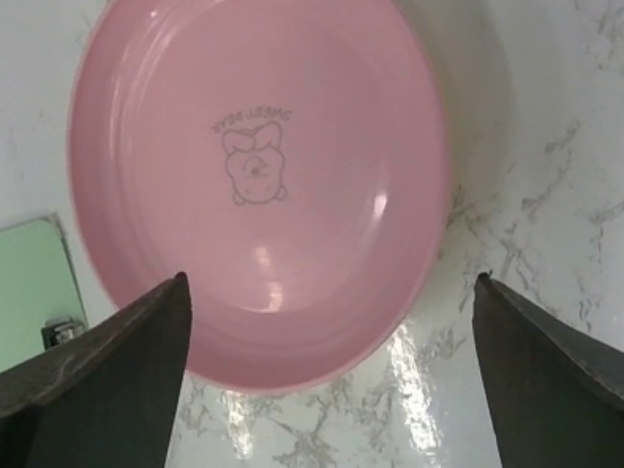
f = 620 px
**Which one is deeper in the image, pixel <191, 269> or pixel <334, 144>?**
Pixel <191, 269>

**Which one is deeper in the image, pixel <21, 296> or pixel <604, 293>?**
Pixel <21, 296>

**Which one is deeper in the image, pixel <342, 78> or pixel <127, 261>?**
Pixel <127, 261>

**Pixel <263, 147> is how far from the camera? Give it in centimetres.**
28.7 cm

